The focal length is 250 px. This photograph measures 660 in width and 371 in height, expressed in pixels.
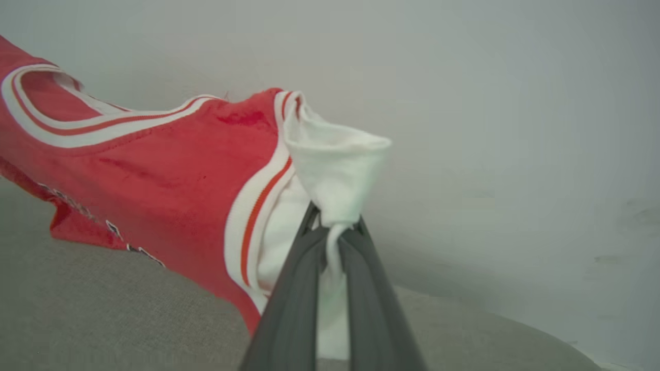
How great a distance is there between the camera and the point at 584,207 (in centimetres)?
31.8

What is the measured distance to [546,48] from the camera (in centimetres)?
22.7

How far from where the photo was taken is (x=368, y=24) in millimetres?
250

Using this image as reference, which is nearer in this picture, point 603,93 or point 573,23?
point 573,23

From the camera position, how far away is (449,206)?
370 millimetres

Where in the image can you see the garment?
[169, 175]

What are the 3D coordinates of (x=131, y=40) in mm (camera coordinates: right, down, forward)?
(-256, -185, 313)

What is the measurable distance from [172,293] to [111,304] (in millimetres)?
53

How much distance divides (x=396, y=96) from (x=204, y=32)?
0.776 feet

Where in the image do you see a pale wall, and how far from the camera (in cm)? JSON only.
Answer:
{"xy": [490, 102], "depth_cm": 26.9}

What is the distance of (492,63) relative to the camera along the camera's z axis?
0.246m

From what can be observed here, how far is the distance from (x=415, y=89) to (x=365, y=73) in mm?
59

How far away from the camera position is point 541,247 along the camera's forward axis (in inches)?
14.88

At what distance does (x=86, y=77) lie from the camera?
36.8cm

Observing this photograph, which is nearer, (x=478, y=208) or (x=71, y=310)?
(x=71, y=310)

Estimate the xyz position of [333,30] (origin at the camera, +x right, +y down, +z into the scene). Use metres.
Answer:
(0.006, -0.159, 0.260)

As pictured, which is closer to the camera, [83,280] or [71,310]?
[71,310]

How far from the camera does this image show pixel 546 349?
10.85 inches

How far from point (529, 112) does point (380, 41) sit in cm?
17.9
